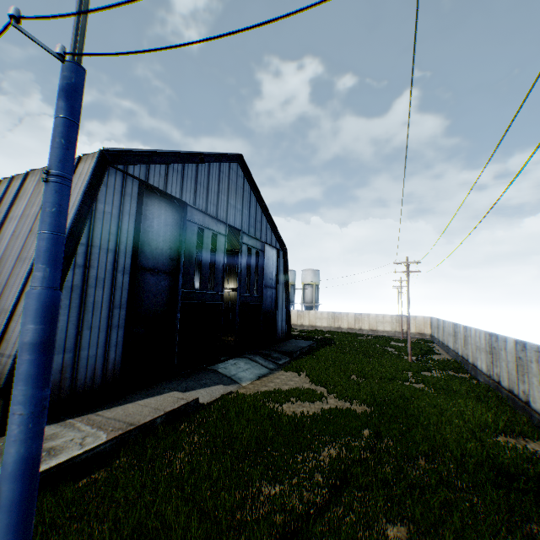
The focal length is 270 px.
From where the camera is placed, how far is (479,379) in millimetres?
19203

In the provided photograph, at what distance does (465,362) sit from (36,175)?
3242cm

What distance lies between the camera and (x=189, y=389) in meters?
14.2

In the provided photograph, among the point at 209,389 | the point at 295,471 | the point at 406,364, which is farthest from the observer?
the point at 406,364

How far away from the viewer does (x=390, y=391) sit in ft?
52.1

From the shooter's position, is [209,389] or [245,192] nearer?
[209,389]

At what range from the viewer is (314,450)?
9531 mm

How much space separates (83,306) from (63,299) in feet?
2.82

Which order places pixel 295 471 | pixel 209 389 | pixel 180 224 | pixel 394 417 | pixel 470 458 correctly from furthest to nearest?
pixel 180 224
pixel 209 389
pixel 394 417
pixel 470 458
pixel 295 471

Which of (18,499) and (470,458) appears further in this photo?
(470,458)

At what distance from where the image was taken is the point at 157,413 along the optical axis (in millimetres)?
10703

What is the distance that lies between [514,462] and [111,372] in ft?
52.1

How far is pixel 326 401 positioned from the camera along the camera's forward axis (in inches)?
561

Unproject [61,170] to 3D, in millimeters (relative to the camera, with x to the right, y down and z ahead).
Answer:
(-2326, -1104, 3008)

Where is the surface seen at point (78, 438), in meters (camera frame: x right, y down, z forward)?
(-6.16, 5.40, 8.66)

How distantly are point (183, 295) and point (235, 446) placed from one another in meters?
9.56

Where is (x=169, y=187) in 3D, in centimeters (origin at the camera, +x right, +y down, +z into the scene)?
(-591, -482, 1583)

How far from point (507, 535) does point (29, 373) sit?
402 inches

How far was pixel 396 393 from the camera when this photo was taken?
14.9 metres

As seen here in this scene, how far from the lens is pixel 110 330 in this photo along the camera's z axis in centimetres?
1242

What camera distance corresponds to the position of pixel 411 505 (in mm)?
6707

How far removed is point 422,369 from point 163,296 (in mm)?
20731

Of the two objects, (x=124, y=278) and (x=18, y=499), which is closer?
(x=18, y=499)
